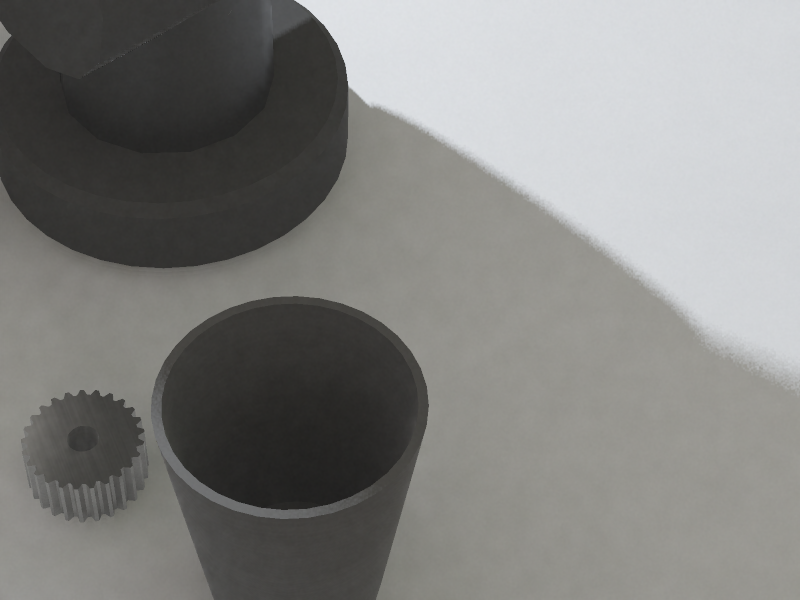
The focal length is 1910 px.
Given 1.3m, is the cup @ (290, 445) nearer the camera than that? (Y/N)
Y
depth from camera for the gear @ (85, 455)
roughly 0.63m
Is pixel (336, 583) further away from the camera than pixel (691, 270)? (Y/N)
N
